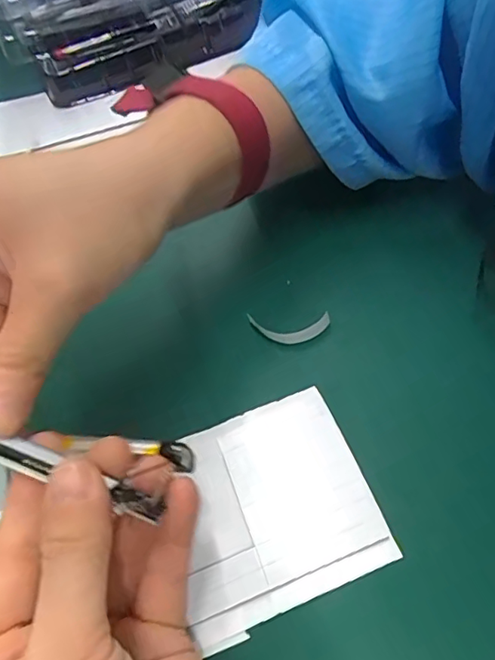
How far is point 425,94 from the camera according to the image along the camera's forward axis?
24.5cm

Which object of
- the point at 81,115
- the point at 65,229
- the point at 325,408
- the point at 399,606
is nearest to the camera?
the point at 65,229

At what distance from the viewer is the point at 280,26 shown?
10.63 inches

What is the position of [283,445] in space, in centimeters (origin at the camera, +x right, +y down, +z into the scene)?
(1.6, 4.9, 23.1)

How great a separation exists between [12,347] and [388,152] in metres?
0.201

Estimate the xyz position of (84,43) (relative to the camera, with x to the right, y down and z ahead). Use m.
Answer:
(-0.119, -0.212, 0.413)

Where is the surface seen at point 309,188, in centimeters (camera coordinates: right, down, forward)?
(3.6, -8.0, 30.4)

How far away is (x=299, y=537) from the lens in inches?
8.22

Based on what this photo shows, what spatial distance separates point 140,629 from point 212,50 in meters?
0.391

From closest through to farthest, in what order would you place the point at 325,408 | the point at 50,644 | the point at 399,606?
the point at 50,644 → the point at 399,606 → the point at 325,408

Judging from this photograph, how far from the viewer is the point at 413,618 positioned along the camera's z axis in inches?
7.84

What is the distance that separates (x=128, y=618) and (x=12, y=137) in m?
0.346

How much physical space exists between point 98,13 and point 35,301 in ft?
1.023

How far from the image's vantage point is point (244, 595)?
20.0cm

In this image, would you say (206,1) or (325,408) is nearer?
(325,408)

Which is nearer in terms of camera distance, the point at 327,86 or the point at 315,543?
the point at 315,543

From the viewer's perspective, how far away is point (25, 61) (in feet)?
1.301

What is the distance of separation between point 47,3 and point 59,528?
0.364 metres

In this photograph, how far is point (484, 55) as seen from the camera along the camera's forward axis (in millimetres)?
218

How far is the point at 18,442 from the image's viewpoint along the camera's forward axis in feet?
0.594

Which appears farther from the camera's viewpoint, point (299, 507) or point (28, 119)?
point (28, 119)

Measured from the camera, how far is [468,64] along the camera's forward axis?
0.227 meters

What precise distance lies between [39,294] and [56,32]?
306mm
